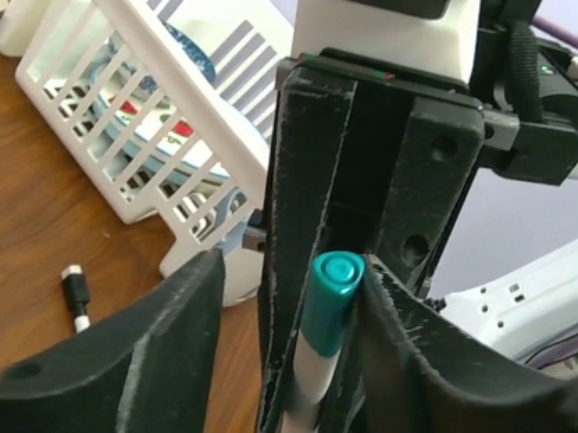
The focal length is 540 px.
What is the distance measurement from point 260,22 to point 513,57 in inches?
19.21

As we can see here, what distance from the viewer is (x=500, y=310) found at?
0.449 meters

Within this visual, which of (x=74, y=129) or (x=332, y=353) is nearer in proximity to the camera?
(x=332, y=353)

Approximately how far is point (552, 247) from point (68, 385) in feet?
2.553

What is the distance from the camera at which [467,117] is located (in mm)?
155

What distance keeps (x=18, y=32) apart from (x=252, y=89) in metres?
0.298

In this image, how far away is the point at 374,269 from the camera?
0.127 metres

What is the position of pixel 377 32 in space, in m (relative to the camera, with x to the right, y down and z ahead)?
(0.027, -0.057, 0.162)

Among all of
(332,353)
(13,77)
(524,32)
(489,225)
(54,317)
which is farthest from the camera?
(489,225)

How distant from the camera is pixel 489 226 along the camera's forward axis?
0.751 m

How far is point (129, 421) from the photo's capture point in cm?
5.6

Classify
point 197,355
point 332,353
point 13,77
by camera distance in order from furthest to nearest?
point 13,77
point 332,353
point 197,355

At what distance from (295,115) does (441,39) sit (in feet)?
0.165

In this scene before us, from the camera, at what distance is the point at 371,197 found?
0.598 ft

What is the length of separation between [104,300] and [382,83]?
330 mm

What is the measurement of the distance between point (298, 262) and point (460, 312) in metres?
0.338

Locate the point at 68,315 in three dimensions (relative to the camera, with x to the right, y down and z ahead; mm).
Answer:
(-155, 69, 395)

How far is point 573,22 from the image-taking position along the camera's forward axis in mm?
607

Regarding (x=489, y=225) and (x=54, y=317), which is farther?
(x=489, y=225)

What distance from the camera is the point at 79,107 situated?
455mm

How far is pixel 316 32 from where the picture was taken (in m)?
0.168

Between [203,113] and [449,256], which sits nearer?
[203,113]

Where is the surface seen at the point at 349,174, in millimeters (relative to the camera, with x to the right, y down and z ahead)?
(20, -14, 180)
